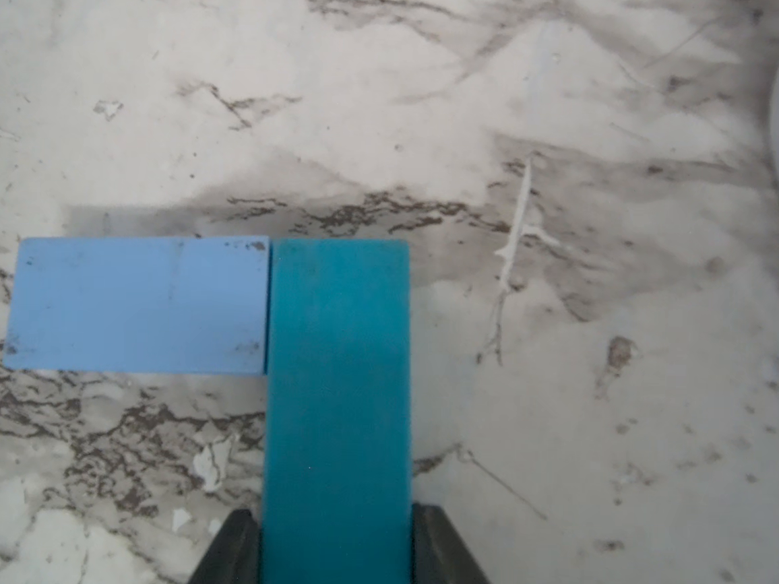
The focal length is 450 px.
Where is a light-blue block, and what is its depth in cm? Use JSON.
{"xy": [115, 304], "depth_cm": 10.1}
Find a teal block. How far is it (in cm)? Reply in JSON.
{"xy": [335, 490], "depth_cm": 8.0}
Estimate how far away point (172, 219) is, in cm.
11.8
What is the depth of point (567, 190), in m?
0.108
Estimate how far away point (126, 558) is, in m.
0.105
